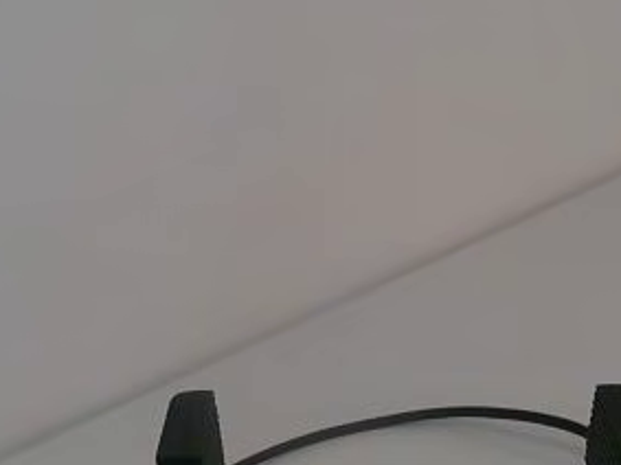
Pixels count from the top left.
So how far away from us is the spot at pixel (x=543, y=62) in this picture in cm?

48.5

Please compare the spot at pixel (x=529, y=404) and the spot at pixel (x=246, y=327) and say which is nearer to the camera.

spot at pixel (x=529, y=404)

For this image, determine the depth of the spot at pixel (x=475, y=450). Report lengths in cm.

34.1

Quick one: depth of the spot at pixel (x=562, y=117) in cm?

50.6

